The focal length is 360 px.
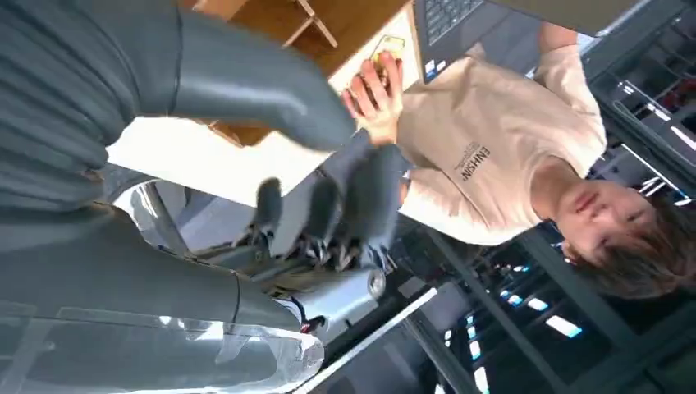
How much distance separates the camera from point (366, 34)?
245 millimetres

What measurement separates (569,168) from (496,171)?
0.142m

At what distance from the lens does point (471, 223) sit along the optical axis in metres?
0.783

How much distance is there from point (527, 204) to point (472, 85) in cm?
29.0

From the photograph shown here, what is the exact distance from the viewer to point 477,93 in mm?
793

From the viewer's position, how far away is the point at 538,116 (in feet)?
2.487

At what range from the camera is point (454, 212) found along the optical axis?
0.778 meters

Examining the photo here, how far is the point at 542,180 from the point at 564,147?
0.292 ft

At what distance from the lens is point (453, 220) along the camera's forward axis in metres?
0.780

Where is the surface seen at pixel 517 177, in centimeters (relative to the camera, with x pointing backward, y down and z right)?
(-75.3, -4.6, 35.9)

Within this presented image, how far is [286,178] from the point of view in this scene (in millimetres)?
625

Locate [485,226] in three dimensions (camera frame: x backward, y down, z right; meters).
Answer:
(-0.786, 0.059, 0.303)

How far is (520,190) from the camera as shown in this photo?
751mm

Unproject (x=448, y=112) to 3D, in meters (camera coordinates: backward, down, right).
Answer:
(-0.817, -0.200, 0.229)

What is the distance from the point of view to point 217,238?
2185 mm
